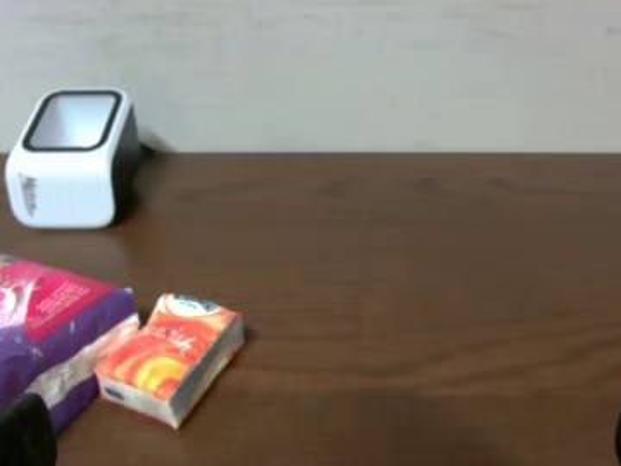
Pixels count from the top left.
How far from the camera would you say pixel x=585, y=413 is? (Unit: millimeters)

Depth: 294 millimeters.

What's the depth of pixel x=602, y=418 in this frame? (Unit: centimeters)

It's 29.1 centimeters away.

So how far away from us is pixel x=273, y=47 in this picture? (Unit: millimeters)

That's 548 millimeters.

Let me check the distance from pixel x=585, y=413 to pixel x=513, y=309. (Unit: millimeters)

Around 89 millimeters, point to point.

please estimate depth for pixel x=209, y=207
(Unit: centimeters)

About 49.9 centimeters.

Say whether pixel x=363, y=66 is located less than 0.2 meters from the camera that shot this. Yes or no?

No

